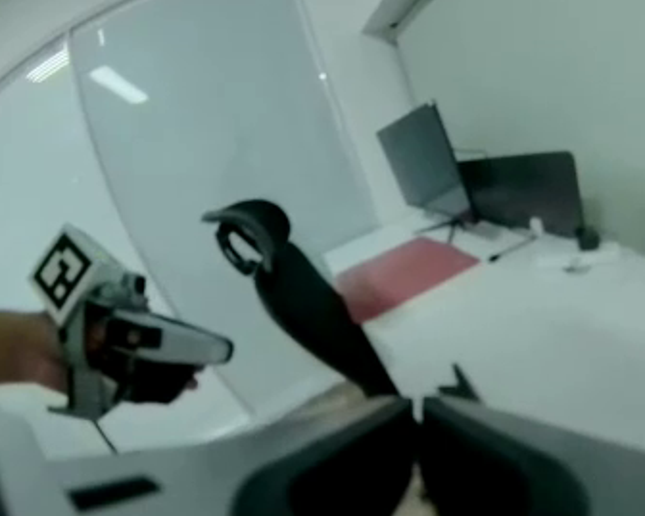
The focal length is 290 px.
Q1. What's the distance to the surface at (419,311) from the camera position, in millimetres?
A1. 648 millimetres

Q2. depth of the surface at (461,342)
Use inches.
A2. 19.2 inches

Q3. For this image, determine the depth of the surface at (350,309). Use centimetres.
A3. 82.8 centimetres

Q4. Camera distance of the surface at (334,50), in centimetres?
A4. 133.2 centimetres

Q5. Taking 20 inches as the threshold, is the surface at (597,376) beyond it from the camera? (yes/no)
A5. no

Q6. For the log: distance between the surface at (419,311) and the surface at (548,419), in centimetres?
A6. 39.5 centimetres

